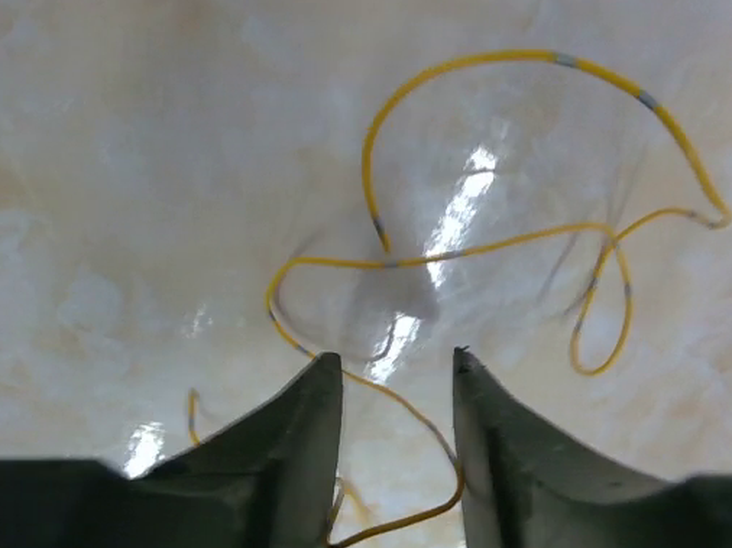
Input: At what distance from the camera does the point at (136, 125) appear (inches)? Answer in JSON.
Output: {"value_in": 5.1}
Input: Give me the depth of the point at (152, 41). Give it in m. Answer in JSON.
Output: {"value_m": 0.122}
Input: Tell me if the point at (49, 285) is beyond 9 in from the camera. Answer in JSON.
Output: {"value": false}
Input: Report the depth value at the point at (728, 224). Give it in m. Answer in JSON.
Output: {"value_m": 0.161}
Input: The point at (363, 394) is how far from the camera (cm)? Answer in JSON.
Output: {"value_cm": 16.9}
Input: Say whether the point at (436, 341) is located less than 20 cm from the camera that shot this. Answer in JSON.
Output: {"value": true}
